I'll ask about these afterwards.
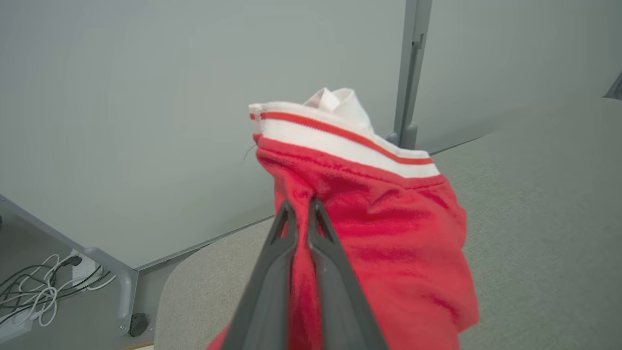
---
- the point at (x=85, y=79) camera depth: 0.392 meters.
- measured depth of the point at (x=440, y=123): 0.797 meters.
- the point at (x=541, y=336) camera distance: 0.280 meters.
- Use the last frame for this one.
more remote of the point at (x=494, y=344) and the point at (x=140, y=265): The point at (x=140, y=265).
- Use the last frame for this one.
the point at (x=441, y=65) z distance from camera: 0.646 meters.
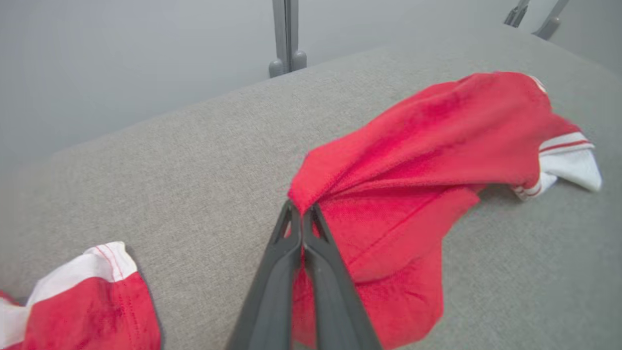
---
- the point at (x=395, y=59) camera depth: 0.392 meters.
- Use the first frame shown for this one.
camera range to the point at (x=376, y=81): 0.601 meters.
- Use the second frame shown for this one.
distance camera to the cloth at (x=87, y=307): 0.144 meters.
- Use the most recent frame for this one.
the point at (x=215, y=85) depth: 0.574 meters.
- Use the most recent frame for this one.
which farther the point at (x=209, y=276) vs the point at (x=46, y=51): The point at (x=46, y=51).
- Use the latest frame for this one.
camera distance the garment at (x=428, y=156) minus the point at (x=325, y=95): -0.147 meters.
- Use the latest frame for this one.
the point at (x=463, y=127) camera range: 0.190 meters.
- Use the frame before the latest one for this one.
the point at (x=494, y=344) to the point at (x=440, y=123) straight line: 0.661 meters.
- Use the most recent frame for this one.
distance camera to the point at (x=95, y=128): 0.495 meters.
